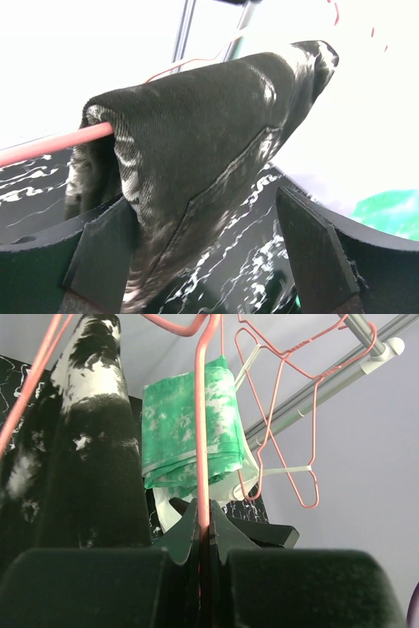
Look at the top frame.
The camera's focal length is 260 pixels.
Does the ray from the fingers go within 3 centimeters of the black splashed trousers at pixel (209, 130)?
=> No.
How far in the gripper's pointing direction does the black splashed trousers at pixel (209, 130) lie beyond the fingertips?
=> Close to 0.9 centimeters.
